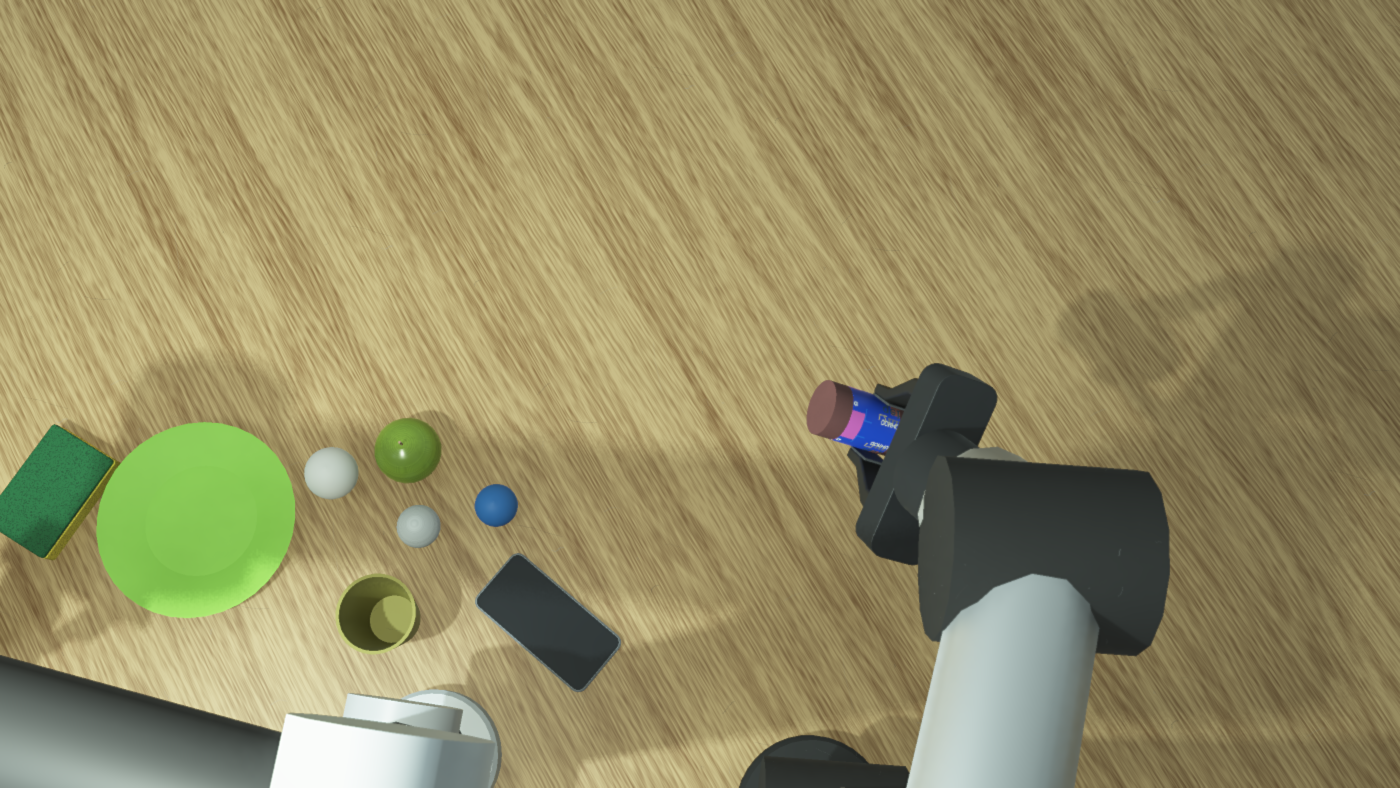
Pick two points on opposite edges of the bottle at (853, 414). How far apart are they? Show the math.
Physical size ≈ 4.1 cm
Edges: (845, 443), (861, 390)
Apparent size = √((861 - 845)² + (443 - 390)²) = 55 px
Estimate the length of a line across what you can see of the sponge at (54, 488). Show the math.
Physical size ≈ 11.6 cm
Edges: (16, 542), (88, 443)
Apparent size = √((88 - 16)² + (542 - 443)²) = 122 px
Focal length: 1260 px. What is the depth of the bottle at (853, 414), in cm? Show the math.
Depth = focal length × physical size / apparent size = 1260 × 4.1 / 55 = 93.9 cm
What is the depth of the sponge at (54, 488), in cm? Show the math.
Depth = focal length × physical size / apparent size = 1260 × 11.6 / 122 = 119.8 cm
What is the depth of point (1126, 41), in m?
1.42
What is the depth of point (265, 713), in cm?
122.6
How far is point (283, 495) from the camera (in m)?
1.26
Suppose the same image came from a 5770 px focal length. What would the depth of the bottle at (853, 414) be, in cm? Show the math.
Depth = focal length × physical size / apparent size = 5770 × 4.1 / 55 = 430.1 cm
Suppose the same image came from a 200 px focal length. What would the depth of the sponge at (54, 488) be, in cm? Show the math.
Depth = focal length × physical size / apparent size = 200 × 11.6 / 122 = 19.0 cm
